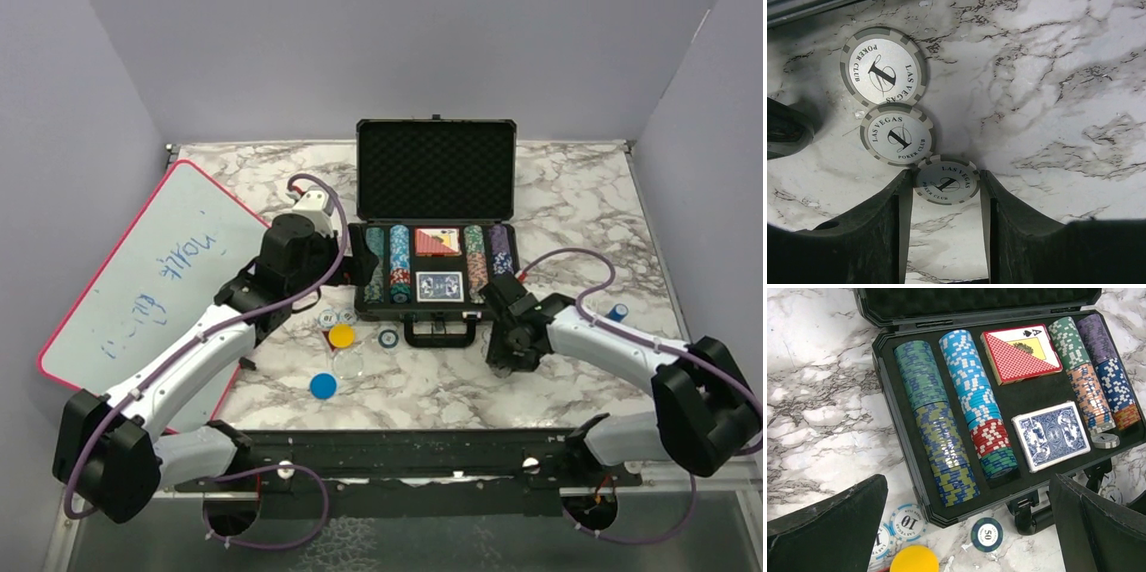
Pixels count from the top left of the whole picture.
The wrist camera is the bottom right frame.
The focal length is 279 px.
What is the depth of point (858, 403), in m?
0.315
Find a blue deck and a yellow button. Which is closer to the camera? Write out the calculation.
Blue deck: at (1050, 434), depth ≈ 32.7 cm
Yellow button: at (913, 570), depth ≈ 28.5 cm
Comparison: 28.5 < 32.7
Closer to the camera: yellow button
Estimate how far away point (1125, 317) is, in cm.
51.4
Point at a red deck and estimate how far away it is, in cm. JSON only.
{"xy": [1021, 351], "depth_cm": 33.6}
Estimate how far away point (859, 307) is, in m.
0.282
